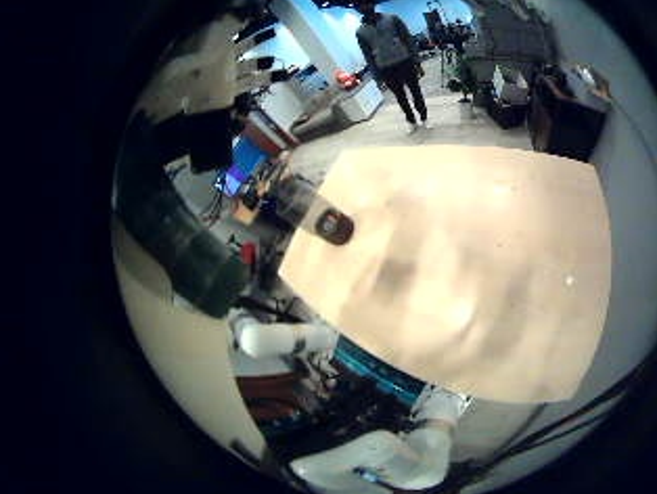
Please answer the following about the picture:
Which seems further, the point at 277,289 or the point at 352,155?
the point at 277,289

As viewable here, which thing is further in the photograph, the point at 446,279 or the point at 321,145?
the point at 321,145

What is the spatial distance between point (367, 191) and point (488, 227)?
0.455m

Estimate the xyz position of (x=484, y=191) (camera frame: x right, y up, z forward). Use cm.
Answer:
(42.0, 14.4, 26.8)

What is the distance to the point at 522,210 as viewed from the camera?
0.181 meters

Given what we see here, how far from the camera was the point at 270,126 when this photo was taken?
10.908 ft

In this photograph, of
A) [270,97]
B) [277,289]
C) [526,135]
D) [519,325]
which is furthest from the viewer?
[270,97]

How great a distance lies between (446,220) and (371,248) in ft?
0.821

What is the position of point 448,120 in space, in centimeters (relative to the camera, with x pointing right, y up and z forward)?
(128.8, 150.4, 107.3)

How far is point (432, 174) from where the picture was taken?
0.403m

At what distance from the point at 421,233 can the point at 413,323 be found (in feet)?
0.815

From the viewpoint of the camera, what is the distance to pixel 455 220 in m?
0.322

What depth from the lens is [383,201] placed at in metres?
0.514

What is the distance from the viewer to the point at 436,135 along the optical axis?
115.8 centimetres

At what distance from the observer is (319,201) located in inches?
17.94

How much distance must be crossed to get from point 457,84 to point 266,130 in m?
4.057

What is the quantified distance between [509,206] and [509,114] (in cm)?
158.5

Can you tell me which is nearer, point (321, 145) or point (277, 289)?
point (277, 289)

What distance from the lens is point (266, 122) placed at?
3.214 meters

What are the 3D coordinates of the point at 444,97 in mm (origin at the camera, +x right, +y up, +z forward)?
(1482, 2218, 1184)

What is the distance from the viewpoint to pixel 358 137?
2.117 meters

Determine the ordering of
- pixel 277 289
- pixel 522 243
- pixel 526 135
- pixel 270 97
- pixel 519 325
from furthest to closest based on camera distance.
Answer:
1. pixel 270 97
2. pixel 277 289
3. pixel 526 135
4. pixel 522 243
5. pixel 519 325

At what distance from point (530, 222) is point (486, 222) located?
0.127 meters
